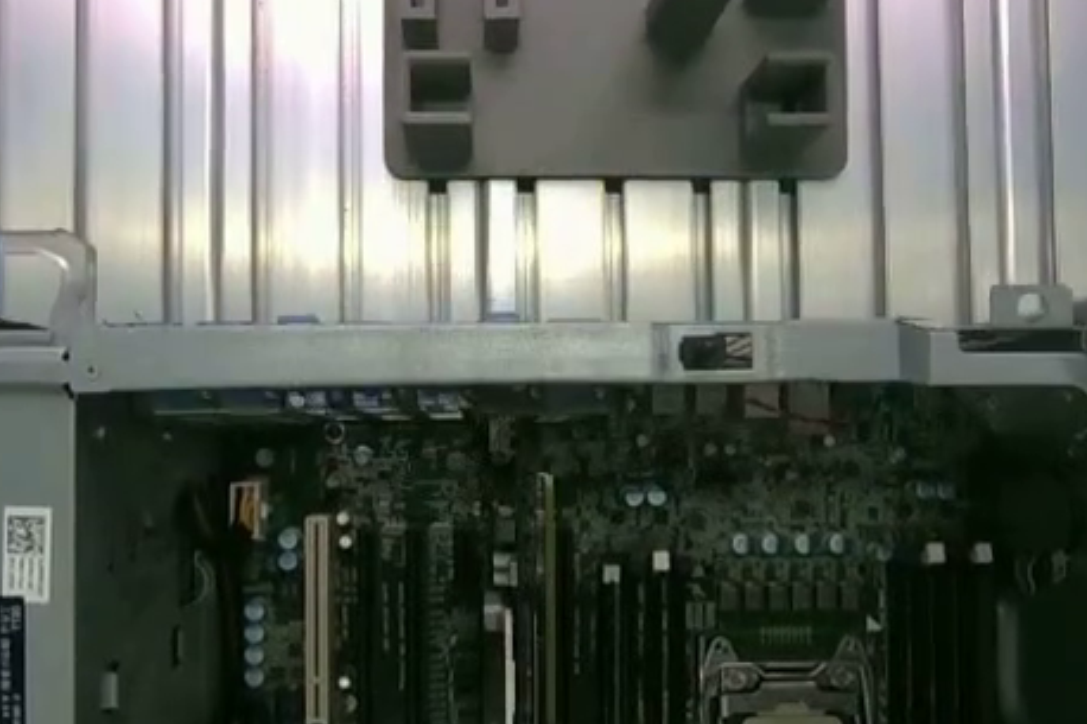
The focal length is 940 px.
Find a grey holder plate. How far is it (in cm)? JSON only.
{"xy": [608, 10], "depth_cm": 42.0}
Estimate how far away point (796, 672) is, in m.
0.39
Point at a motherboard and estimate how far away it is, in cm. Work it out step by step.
Pixel: (641, 575)
Opposite edges: (243, 635), (890, 622)
Span in the image = √((890 − 243)² + (635 − 622)²) = 647 px
Actual span ≈ 27.3 cm
Distance from the camera = focal length × actual span / span in the image = 940 × 27.3 / 647 = 39.7 cm
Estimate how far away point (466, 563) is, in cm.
39.7
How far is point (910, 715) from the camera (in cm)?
39.8
